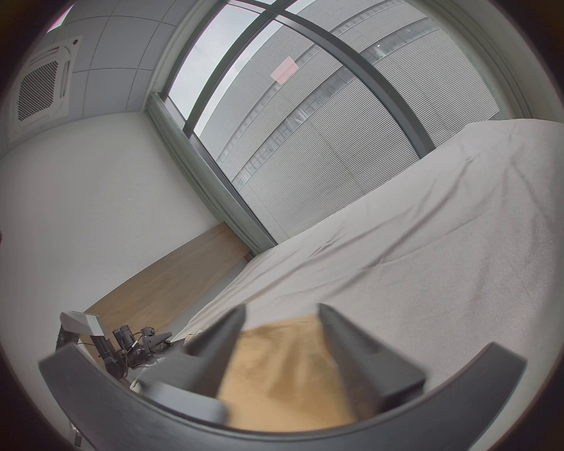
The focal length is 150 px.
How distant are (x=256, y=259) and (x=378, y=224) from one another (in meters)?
1.05

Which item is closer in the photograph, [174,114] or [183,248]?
[183,248]

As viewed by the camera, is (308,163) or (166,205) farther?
(166,205)

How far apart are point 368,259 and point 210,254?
1188mm

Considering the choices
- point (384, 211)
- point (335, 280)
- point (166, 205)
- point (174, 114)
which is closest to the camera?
point (335, 280)

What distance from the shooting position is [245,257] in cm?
145.3

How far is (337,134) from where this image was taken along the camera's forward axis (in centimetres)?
87.6

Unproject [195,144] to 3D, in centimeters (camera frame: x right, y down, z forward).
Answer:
(-91.0, -86.2, 136.1)

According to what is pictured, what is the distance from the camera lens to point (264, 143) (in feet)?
3.67

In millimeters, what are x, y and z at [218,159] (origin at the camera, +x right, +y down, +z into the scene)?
(-633, -670, 1394)

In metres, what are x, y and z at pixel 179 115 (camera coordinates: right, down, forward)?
(-1.228, -1.324, 1.361)

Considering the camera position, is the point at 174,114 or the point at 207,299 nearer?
the point at 207,299

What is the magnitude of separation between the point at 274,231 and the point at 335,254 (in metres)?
0.95

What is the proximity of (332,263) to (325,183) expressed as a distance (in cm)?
74.7

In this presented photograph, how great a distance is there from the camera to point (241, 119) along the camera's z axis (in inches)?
43.85

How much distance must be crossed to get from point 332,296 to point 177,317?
1032mm

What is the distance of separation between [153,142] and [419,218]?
2.25m

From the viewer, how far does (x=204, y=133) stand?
1346 millimetres

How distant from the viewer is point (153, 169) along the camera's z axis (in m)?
1.18

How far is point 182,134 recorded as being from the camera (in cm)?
124.5

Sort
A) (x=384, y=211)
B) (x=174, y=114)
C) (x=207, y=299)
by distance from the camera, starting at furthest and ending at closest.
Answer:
(x=174, y=114)
(x=207, y=299)
(x=384, y=211)

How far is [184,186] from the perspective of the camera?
1.38 m

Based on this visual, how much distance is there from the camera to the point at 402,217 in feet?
1.16
